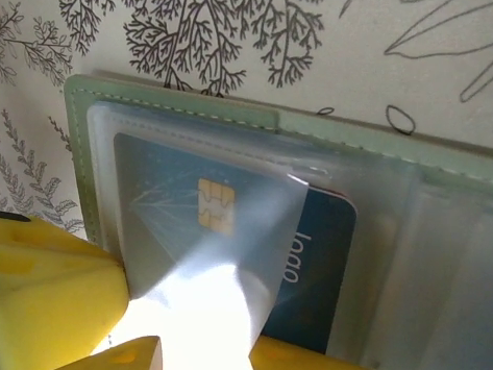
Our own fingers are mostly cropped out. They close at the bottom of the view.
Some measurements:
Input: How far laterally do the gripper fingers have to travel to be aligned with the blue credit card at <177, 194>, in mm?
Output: 5 mm left.
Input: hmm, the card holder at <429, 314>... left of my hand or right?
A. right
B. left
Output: A
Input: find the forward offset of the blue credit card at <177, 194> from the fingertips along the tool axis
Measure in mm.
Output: 9 mm.
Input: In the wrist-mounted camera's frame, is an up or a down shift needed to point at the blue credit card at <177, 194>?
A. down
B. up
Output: B
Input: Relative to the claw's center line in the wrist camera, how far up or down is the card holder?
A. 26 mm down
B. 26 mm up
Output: B
